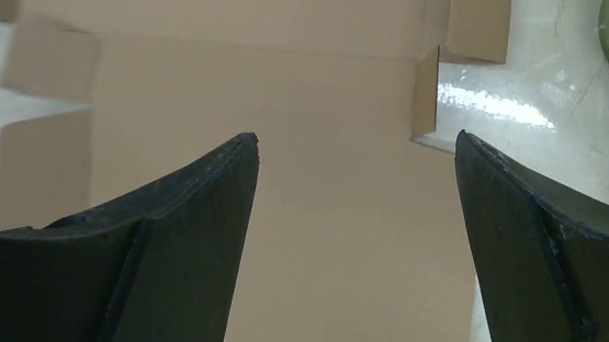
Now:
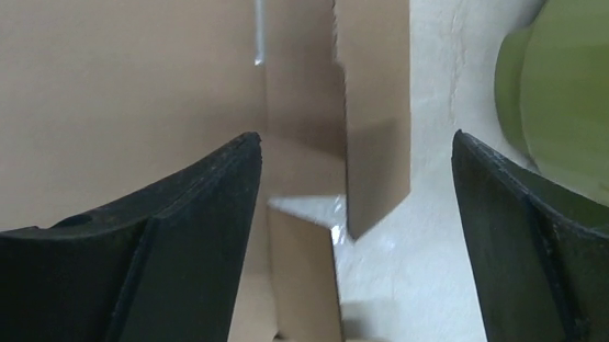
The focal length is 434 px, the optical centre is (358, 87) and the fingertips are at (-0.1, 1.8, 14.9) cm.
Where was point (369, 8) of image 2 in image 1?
out of view
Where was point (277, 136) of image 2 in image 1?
[429, 25]
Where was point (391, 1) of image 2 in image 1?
out of view
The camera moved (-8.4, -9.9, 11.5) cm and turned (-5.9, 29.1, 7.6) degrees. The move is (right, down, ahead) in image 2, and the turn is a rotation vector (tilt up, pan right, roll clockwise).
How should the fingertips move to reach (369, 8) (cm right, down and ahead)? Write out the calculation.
In image 1: out of view, so can't triangulate
Depth by eye ~ 14.5 cm
Right of the camera = (x - centre x) * depth / focal length = (369 - 358) * 14.5 / 434 = 0.4 cm
Down from the camera = (y - centre y) * depth / focal length = (8 - 87) * 14.5 / 434 = -2.6 cm
Offset = (right, down, depth) - fingertips = (0.4, -2.6, 14.5) - (-0.1, 1.8, 14.9) = (0.5, -4.4, -0.4) cm
If I closed now, would that point be between the fingertips? no
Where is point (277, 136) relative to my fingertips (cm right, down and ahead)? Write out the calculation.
In image 1: (429, 25)
Lens distortion: small
Without the rotation = (429, 25) rotated by (5.9, -29.1, -7.6) degrees = (188, -21)
Disparity in y = -21 - 136 = -157 px
Pixels from centre = -21 - 87 = -108 px
Depth = (focal length * move down - pixels from centre * move ahead) / disparity = (434 * (-9.9) - (-108) * 11.5) / (-157) = (-4296.6 - (-1242)) / (-157) = -3054.6 / (-157) = 19.5 cm
Right of the camera = (x - centre x) * depth / focal length = (277 - 358) * 19.5 / 434 = -3.6 cm
Down from the camera = (y - centre y) * depth / focal length = (136 - 87) * 19.5 / 434 = 2.2 cm
Offset = (right, down, depth) - fingertips = (-3.6, 2.2, 19.5) - (-0.1, 1.8, 14.9) = (-3.5, 0.4, 4.6) cm
If I closed now, would that point be between the fingertips? no
